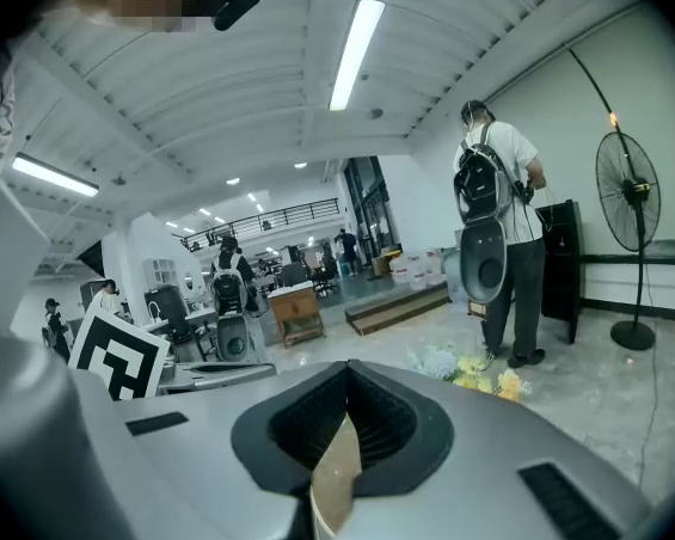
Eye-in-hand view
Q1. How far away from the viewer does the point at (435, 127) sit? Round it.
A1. 218 cm.

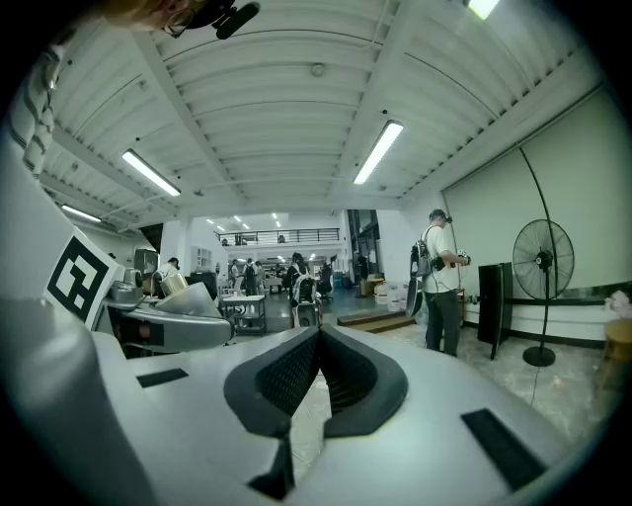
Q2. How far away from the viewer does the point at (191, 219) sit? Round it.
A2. 293 cm.

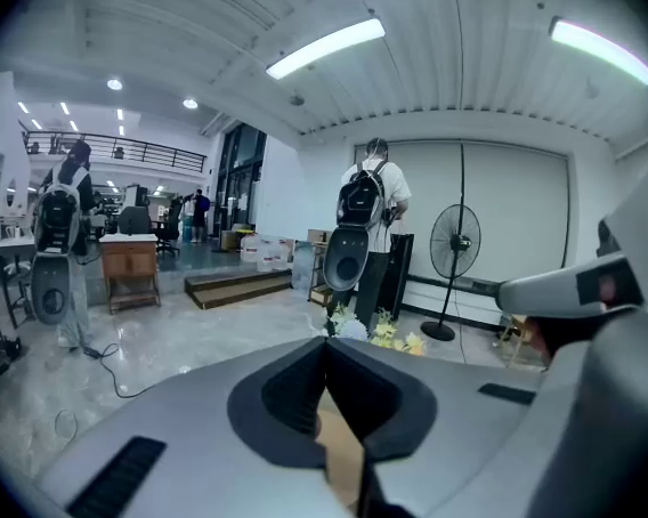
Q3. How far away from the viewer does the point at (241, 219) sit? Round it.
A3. 478 cm.

